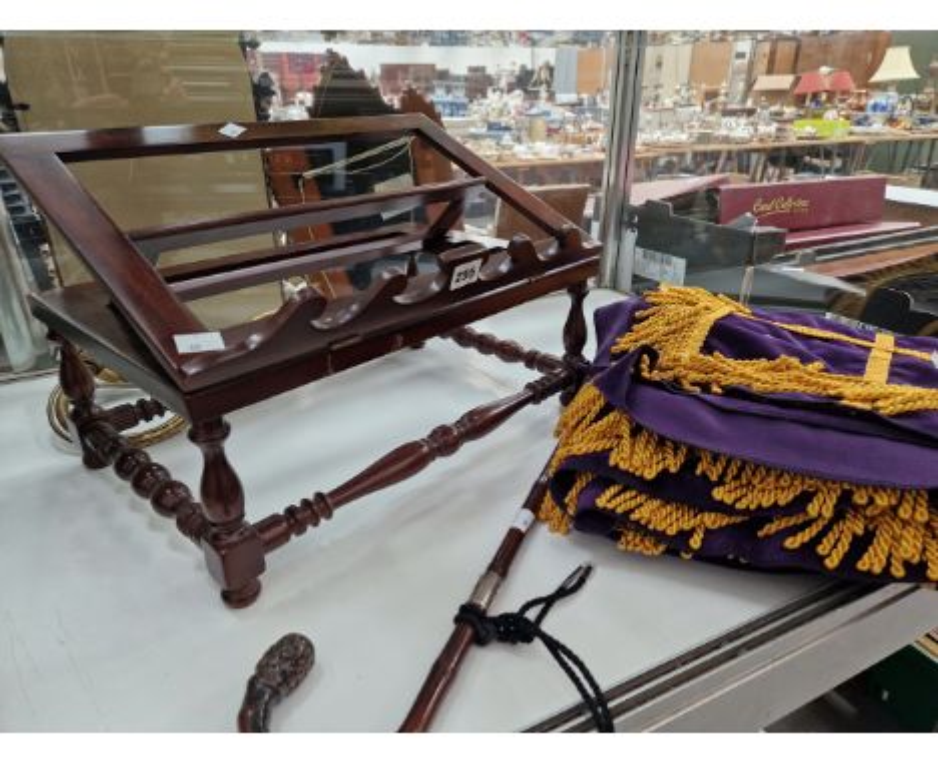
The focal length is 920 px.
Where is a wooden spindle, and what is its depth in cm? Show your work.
Position in the image: (407, 461)
Edges: (263, 537), (568, 373)
Span in pixels = √((568 - 263)² + (537 - 373)²) = 346 px
True span ≈ 31.8 cm
Distance = focal length · true span / span in pixels = 920 · 31.8 / 346 = 84.6 cm
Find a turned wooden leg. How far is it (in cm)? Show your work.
Position in the image: (227, 519)
Edges: (207, 421), (245, 605)
Span in pixels = √((245 - 207)² + (605 - 421)²) = 188 px
True span ≈ 15.0 cm
Distance = focal length · true span / span in pixels = 920 · 15.0 / 188 = 73.4 cm
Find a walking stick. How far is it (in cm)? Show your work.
Position in the image: (465, 629)
Edges: (411, 731), (548, 463)
Span in pixels = √((548 - 411)² + (731 - 463)²) = 301 px
True span ≈ 22.8 cm
Distance = focal length · true span / span in pixels = 920 · 22.8 / 301 = 69.7 cm
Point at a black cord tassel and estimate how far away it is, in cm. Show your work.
Position in the image: (534, 631)
Edges: (463, 603), (614, 725)
Span in pixels = √((614 - 463)² + (725 - 603)²) = 194 px
True span ≈ 15.3 cm
Distance = focal length · true span / span in pixels = 920 · 15.3 / 194 = 72.6 cm
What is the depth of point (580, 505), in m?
0.805
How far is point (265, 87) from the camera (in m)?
1.219
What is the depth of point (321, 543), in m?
0.854
